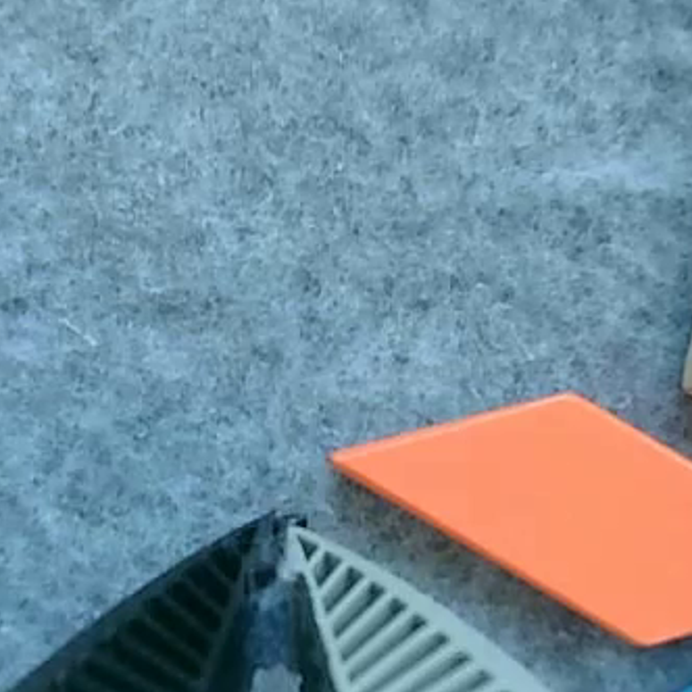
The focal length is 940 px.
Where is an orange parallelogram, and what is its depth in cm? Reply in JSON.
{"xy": [549, 486], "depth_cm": 12.4}
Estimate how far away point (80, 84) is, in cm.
13.6
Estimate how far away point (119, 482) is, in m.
0.13
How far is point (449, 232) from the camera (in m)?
0.14
